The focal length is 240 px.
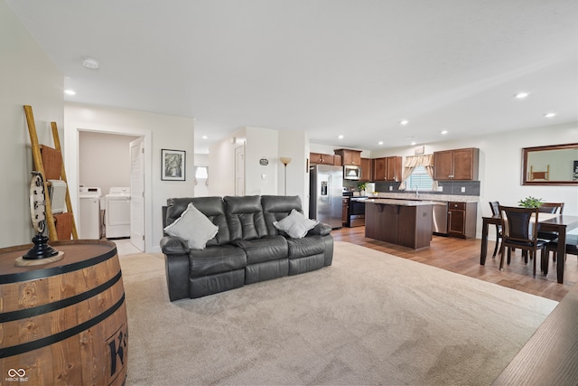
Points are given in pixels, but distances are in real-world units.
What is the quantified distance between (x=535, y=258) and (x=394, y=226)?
1.98m

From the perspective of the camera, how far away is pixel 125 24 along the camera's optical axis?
1898mm

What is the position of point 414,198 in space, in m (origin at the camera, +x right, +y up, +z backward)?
(3.50, -0.15, -6.79)

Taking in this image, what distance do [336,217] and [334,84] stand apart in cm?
427

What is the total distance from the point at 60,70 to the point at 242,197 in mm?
2431

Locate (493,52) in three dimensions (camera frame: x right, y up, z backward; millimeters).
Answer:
(1872, 1281, -2223)

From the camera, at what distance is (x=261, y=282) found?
2.84 metres

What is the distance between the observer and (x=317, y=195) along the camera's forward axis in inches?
249

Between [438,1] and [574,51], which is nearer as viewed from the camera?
[438,1]

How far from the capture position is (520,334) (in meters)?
1.88

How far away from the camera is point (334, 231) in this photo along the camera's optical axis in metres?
6.27

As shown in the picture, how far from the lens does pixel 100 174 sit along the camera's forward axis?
18.8ft

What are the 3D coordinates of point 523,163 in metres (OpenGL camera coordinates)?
(4.88, 0.62, -5.06)

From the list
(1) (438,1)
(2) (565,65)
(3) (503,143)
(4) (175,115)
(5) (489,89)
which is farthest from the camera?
(3) (503,143)

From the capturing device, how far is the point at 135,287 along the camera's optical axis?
2.70m

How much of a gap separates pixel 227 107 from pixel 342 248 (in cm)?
314

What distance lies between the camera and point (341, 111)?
4074 mm

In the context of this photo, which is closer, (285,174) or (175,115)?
(175,115)

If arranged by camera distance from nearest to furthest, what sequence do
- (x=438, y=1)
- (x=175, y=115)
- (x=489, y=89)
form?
(x=438, y=1), (x=489, y=89), (x=175, y=115)

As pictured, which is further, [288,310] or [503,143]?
[503,143]

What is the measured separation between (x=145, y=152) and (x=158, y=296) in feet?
8.59

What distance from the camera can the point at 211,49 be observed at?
7.34 ft

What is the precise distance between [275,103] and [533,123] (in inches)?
194
